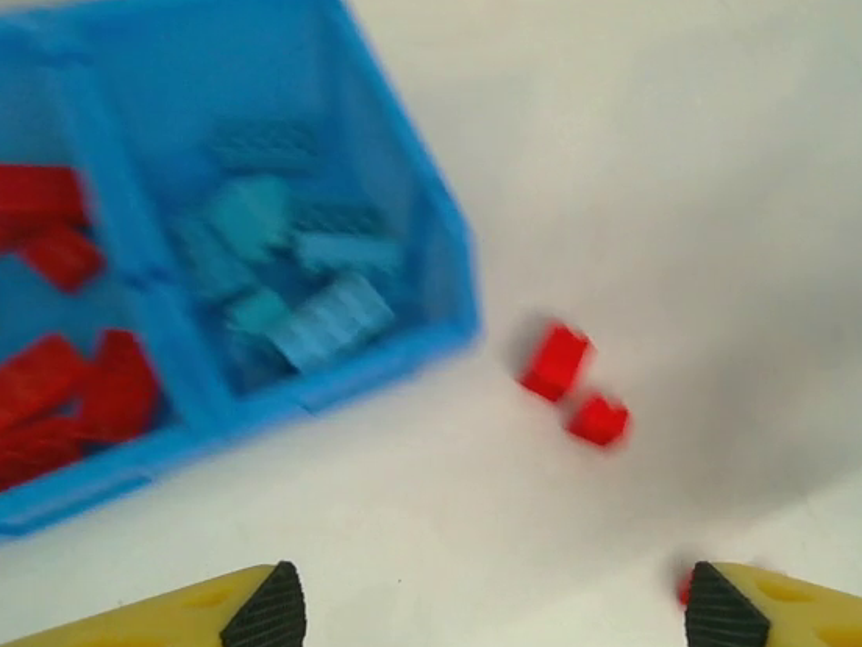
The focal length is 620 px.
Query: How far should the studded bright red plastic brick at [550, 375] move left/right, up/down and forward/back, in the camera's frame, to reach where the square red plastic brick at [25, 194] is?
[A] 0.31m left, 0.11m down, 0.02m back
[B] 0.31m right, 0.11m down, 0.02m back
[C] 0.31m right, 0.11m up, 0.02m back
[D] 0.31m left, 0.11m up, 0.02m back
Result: D
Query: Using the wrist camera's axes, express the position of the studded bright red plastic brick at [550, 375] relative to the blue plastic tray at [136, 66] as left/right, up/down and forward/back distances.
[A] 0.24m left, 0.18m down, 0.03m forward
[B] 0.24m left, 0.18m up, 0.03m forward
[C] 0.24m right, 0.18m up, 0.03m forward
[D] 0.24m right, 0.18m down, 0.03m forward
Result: D
